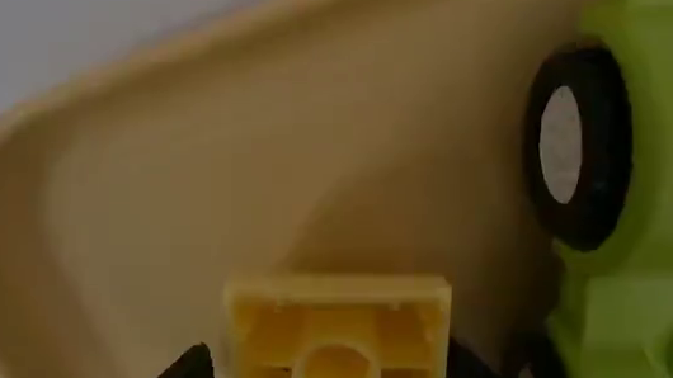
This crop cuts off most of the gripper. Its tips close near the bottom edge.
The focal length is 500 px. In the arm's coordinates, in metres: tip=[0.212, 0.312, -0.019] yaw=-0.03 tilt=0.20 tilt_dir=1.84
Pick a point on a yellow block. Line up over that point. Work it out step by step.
Yellow block: pixel (338, 376)
Going straight down, the gripper lands at: (325, 368)
Gap right in the image: about 0.003 m
Gap up in the image: about 0.009 m
Image right, in the arm's axes = (cos(yaw), sin(yaw)) = (cos(-0.03), sin(-0.03)) = (1.000, -0.030)
Image up, in the arm's axes = (-sin(yaw), cos(yaw)) = (0.030, 1.000)
Move = gap right * image right + gap up * image up = 0.003 * (1.000, -0.030) + 0.009 * (0.030, 1.000) = (0.003, 0.009) m
Target = tip + move = (0.212, 0.312) + (0.003, 0.009) = (0.215, 0.321) m
Length of the move = sqrt(0.003^2 + 0.009^2) = 0.009 m
Lined up before moving (within 0.02 m)? 0.009 < 0.02, so yes
